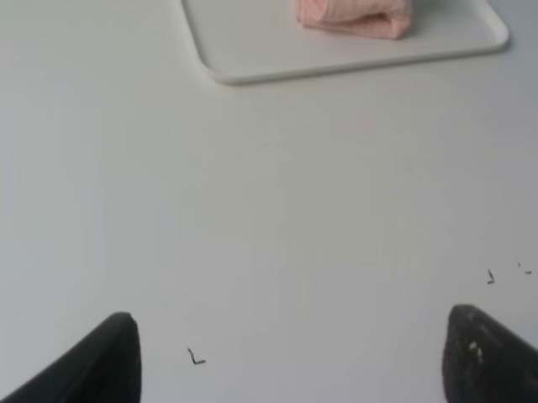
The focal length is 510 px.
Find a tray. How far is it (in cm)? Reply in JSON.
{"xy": [253, 51], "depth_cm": 56.4}
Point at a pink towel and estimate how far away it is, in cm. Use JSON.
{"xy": [354, 14], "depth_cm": 57.0}
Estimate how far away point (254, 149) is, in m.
0.485
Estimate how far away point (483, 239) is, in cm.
46.3
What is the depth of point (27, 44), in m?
0.519
